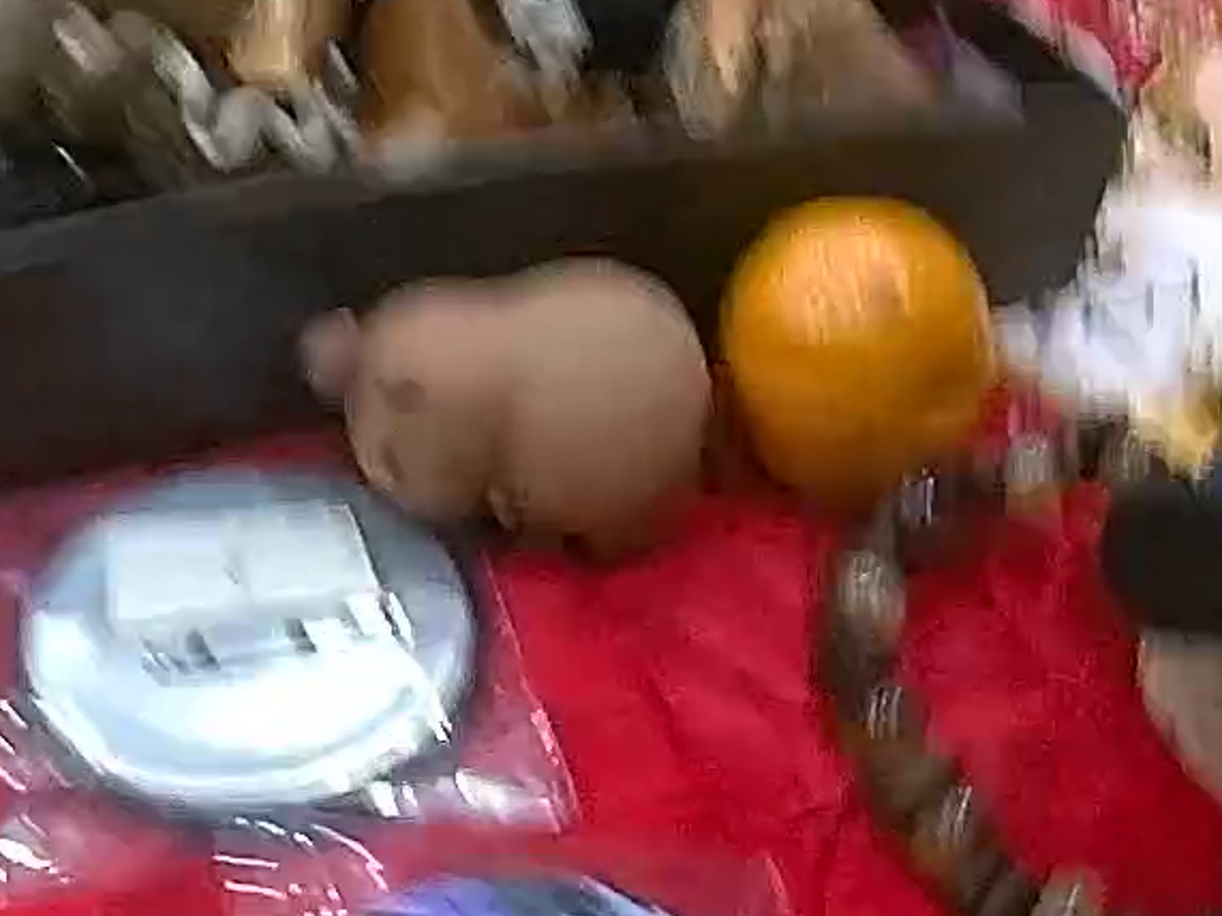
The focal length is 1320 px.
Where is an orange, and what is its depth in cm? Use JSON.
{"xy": [854, 328], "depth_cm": 15.7}
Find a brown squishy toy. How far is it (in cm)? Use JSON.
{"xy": [544, 397], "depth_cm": 15.0}
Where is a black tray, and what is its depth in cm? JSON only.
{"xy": [116, 339], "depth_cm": 15.7}
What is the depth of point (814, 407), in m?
0.161
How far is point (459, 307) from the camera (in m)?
0.154
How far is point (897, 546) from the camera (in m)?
0.164
